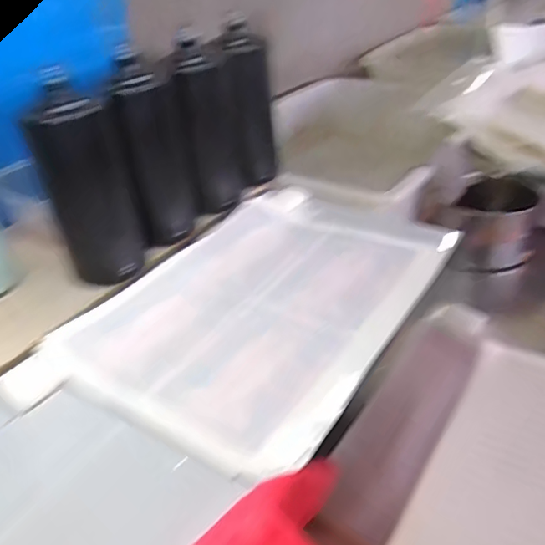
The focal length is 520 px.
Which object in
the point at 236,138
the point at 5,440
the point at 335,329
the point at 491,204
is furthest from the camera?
the point at 491,204

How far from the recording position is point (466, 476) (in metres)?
0.519

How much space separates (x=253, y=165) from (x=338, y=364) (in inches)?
13.33

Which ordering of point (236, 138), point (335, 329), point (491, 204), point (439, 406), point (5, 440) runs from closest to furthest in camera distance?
point (5, 440) < point (335, 329) < point (439, 406) < point (236, 138) < point (491, 204)

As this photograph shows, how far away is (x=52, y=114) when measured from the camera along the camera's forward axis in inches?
16.87

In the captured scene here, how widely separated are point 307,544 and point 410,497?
249 millimetres

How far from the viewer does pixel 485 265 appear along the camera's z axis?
2.338 ft

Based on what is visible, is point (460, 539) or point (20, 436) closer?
point (20, 436)

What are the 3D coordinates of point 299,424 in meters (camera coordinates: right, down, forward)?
(0.019, 0.107, 0.366)

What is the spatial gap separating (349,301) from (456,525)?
24.5 cm

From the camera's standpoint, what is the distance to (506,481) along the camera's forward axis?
0.514 metres

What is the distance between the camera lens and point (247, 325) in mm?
456

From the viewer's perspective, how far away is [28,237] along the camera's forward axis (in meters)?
0.574

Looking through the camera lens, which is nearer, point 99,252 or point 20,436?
point 20,436

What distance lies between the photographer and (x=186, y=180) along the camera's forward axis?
0.575 meters

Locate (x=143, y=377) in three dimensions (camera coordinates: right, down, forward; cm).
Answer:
(-10.1, 8.2, 40.7)

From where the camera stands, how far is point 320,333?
441 mm

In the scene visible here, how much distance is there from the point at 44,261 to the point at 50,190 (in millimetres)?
113

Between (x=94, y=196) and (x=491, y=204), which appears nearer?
(x=94, y=196)

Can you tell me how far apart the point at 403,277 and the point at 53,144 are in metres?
0.335

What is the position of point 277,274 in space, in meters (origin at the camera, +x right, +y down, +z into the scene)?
(0.004, 0.002, 0.502)

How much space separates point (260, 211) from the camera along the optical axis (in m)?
0.599

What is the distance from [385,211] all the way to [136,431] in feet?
1.191
